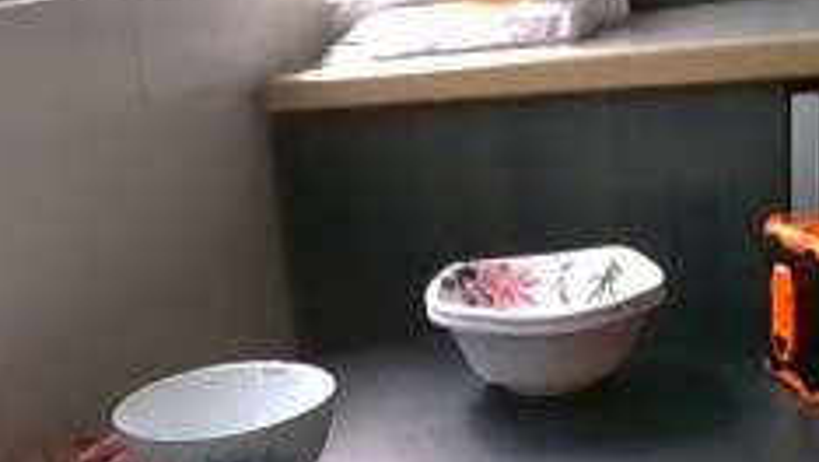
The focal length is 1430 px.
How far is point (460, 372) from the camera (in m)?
0.859
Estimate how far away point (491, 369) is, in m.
0.794
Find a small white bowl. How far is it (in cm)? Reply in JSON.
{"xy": [551, 323], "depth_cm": 74.8}
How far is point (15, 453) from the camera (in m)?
0.793
